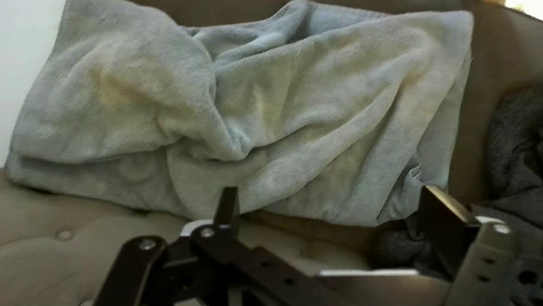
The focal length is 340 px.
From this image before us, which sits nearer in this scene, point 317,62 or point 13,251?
point 13,251

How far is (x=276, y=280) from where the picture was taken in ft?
0.279

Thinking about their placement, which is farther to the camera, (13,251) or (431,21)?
(431,21)

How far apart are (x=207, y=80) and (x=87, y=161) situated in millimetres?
237

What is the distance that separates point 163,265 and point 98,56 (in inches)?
18.29

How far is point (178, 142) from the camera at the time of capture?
0.539m

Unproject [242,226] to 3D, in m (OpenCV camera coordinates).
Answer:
(-0.055, 0.141, 0.641)

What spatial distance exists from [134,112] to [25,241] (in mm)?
227

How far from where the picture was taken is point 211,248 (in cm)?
10.6

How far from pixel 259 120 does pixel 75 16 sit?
317mm

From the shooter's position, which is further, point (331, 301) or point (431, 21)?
point (431, 21)

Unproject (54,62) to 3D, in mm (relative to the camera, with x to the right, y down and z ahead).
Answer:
(-320, -133, 493)

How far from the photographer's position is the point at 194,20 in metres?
0.573

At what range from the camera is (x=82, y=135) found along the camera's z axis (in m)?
0.505

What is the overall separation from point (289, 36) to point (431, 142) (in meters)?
0.324

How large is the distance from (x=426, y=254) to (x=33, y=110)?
0.698m

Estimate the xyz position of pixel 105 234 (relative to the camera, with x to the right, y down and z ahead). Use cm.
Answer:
(-25.4, 12.5, 50.9)

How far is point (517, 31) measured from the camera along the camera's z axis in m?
0.646

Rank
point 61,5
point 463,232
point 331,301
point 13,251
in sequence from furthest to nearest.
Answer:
1. point 61,5
2. point 13,251
3. point 463,232
4. point 331,301

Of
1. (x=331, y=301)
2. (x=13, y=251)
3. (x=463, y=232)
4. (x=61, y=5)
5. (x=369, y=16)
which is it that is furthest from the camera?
(x=369, y=16)

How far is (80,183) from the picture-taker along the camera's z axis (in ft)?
1.784

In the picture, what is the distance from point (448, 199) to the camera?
0.463 feet

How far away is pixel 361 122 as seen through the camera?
23.02 inches
